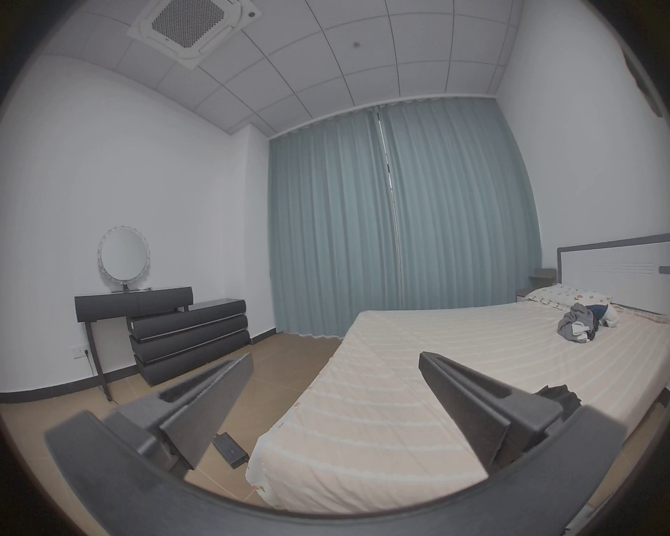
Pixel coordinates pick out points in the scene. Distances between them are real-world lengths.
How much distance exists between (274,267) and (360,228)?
1216mm

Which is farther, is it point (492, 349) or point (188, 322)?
point (188, 322)

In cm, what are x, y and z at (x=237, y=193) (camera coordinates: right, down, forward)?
(-118.5, -92.3, 197.2)

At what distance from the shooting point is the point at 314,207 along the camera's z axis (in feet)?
7.027

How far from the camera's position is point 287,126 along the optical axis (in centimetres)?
216.2

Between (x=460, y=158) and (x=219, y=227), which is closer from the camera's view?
(x=460, y=158)

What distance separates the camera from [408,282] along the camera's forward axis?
1807 mm

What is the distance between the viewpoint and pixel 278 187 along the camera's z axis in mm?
2323

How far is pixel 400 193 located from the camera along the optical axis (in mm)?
1804

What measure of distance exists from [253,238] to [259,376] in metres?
1.536

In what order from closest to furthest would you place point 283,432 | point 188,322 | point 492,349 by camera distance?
1. point 283,432
2. point 492,349
3. point 188,322

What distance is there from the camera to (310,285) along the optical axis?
2169 mm

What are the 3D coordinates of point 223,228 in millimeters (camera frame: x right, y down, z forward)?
(-1395, -497, 2035)

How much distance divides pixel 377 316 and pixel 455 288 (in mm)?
951

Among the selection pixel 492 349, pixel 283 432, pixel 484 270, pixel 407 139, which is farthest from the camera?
pixel 407 139

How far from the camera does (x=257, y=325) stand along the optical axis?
204.6 cm

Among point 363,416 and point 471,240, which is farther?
point 471,240

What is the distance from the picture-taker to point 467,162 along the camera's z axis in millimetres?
1537

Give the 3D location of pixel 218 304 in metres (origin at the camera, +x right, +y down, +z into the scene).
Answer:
(-1.186, 0.367, 1.653)

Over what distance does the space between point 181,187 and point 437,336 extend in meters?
2.613

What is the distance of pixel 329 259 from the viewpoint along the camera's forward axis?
208.0 centimetres

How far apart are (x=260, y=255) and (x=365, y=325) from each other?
5.286ft

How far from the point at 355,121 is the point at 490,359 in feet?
8.800
